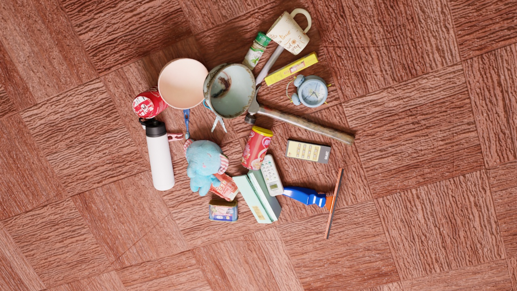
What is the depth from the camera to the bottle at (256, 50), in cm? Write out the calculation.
Edge pixels: (265, 34), (247, 66)
True size parallel to the image plane ≈ 10.4 cm
Apparent size = √((265 − 247)² + (66 − 34)²) = 37 px
Focal length ≈ 370 px
Depth = focal length × true size ÷ apparent size = 370 × 10.4 ÷ 37 = 104.0 cm
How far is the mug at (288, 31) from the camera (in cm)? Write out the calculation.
Edge pixels: (306, 10), (280, 46)
True size parallel to the image plane ≈ 11.8 cm
Apparent size = √((306 − 280)² + (46 − 10)²) = 44 px
Depth = focal length × true size ÷ apparent size = 370 × 11.8 ÷ 44 = 99.2 cm
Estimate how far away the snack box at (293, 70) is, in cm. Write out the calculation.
Edge pixels: (265, 82), (317, 56)
True size parallel to the image plane ≈ 16.0 cm
Apparent size = √((317 − 265)² + (82 − 56)²) = 58 px
Depth = focal length × true size ÷ apparent size = 370 × 16.0 ÷ 58 = 102.1 cm
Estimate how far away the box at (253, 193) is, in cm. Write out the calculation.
Edge pixels: (248, 171), (277, 220)
True size parallel to the image plane ≈ 18.2 cm
Apparent size = √((277 − 248)² + (220 − 171)²) = 57 px
Depth = focal length × true size ÷ apparent size = 370 × 18.2 ÷ 57 = 118.1 cm
